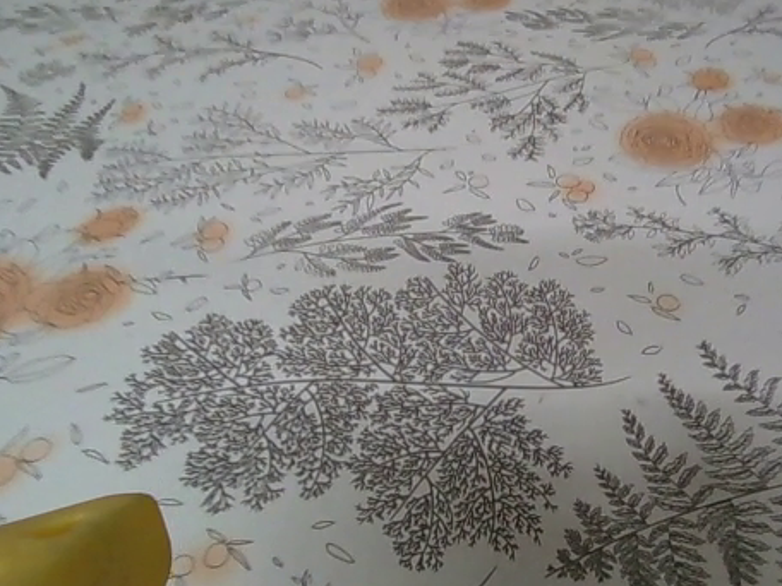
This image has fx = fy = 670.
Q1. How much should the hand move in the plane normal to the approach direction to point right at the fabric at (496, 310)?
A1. Right 1 mm and down 40 mm.

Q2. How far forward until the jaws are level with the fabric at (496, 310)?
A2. 134 mm.

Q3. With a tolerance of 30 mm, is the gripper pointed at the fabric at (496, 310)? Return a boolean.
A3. False

